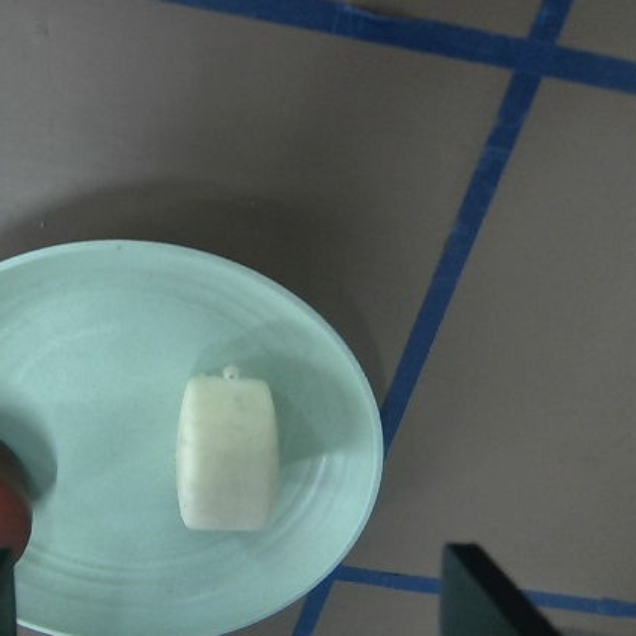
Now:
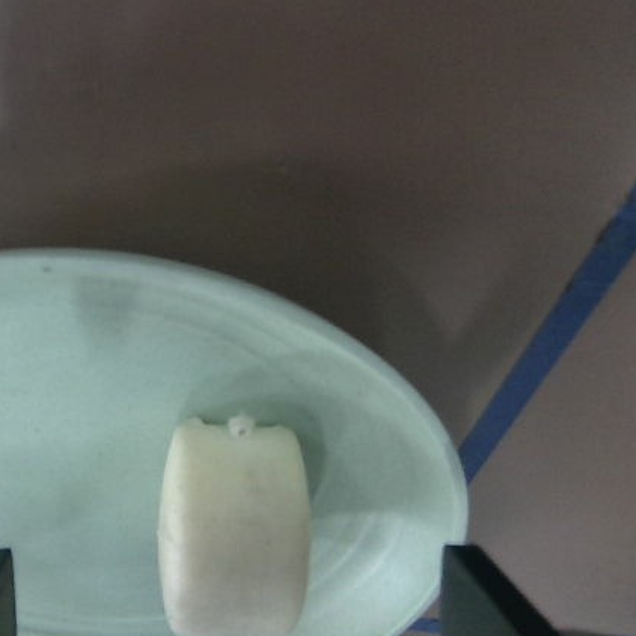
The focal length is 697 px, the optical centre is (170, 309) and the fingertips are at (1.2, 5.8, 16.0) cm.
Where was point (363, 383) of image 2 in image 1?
[311, 344]
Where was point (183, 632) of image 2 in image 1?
[192, 517]
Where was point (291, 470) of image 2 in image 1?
[263, 398]
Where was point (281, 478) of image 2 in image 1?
[257, 402]
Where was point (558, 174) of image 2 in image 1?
[414, 203]
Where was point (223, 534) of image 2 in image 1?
[220, 434]
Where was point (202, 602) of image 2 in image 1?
[206, 485]
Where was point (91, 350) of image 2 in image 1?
[134, 324]
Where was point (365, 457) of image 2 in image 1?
[316, 406]
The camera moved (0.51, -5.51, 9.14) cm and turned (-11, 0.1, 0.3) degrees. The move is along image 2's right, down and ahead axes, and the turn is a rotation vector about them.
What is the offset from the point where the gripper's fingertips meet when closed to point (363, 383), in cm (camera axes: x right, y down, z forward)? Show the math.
Match in image 1: (311, 344)
Lens distortion: small
Corrected for the turn = (311, 344) rotated by (11, -0.1, -0.3) degrees = (311, 209)
Disparity in y = 209 - 383 = -174 px
Pixels from centre = 209 - 309 = -100 px
Depth = (focal length · move down - pixels from centre · move ahead) / disparity = (697 · (-5.51) - (-100) · 9.14) / (-174) = (-3840.47 - (-914)) / (-174) = -2926.47 / (-174) = 16.8 cm
Right of the camera = (x - centre x) · depth / focal length = (363 - 170) · 16.8 / 697 = 4.7 cm
Down from the camera = (y - centre y) · depth / focal length = (383 - 309) · 16.8 / 697 = 1.8 cm
Offset = (right, down, depth) - fingertips = (4.7, 1.8, 16.8) - (1.2, 5.8, 16.0) = (3.5, -4.0, 0.8) cm
Between the fingers? no
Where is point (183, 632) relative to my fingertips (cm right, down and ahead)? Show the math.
Match in image 1: (192, 517)
Lens distortion: small
Corrected for the turn = (192, 517) rotated by (11, -0.1, -0.3) degrees = (191, 377)
Disparity in y = 377 - 632 = -255 px
Pixels from centre = 377 - 309 = 68 px
Depth = (focal length · move down - pixels from centre · move ahead) / disparity = (697 · (-5.51) - 68 · 9.14) / (-255) = (-3840.47 - 621.52) / (-255) = -4461.99 / (-255) = 17.5 cm
Right of the camera = (x - centre x) · depth / focal length = (183 - 170) · 17.5 / 697 = 0.3 cm
Down from the camera = (y - centre y) · depth / focal length = (632 - 309) · 17.5 / 697 = 8.1 cm
Offset = (right, down, depth) - fingertips = (0.3, 8.1, 17.5) - (1.2, 5.8, 16.0) = (-0.9, 2.3, 1.5) cm
Between the fingers? no
